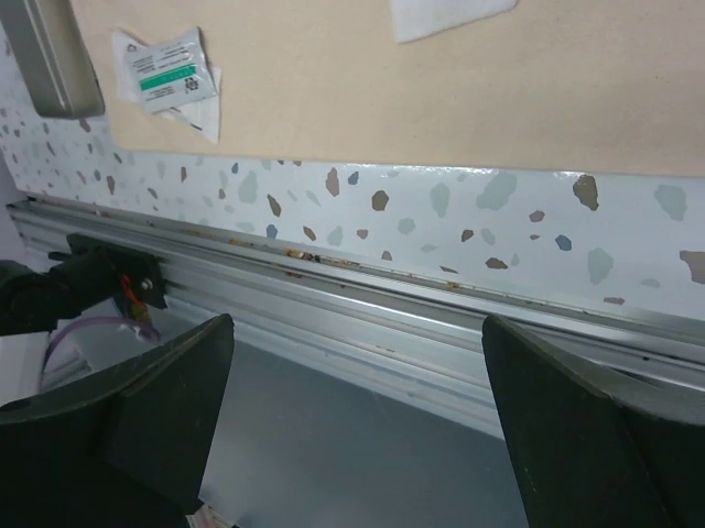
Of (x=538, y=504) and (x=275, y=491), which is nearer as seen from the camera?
(x=538, y=504)

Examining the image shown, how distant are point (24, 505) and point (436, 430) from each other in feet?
1.074

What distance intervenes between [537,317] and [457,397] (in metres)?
0.097

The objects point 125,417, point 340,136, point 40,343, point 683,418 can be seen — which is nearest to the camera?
point 683,418

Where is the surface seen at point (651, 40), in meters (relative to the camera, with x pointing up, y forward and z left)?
(0.097, 0.179, -0.122)

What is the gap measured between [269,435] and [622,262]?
0.435 m

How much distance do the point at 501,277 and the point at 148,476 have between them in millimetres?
225

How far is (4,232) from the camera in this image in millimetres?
690

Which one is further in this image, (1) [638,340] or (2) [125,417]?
(1) [638,340]

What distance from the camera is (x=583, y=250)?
9.21 inches

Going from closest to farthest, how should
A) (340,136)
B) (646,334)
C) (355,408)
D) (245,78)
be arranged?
(646,334) → (340,136) → (245,78) → (355,408)

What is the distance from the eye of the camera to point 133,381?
0.087m

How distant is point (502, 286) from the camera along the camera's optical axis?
27.1 centimetres

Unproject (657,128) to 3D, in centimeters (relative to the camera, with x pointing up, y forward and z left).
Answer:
(6.4, 19.1, -13.2)

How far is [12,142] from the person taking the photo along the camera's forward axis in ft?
1.924

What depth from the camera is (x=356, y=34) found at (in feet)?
0.818

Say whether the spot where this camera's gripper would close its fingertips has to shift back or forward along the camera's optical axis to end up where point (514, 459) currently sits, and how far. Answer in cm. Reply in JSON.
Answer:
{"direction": "back", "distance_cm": 3.0}

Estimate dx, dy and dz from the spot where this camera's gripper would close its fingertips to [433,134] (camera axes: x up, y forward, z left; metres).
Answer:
(0.097, 0.100, -0.043)

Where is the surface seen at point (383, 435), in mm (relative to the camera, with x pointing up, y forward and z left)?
(-150, 394, -21)

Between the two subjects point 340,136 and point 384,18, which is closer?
point 384,18

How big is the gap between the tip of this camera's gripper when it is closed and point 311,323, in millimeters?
245

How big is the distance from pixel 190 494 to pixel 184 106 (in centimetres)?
31.9

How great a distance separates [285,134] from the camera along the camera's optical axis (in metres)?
0.310

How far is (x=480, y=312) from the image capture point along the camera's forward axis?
0.289m

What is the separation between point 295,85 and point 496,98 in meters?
0.135

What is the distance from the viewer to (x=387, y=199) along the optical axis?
0.291 meters

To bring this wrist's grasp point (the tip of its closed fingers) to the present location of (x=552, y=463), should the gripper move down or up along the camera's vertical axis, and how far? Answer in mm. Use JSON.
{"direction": "down", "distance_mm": 25}
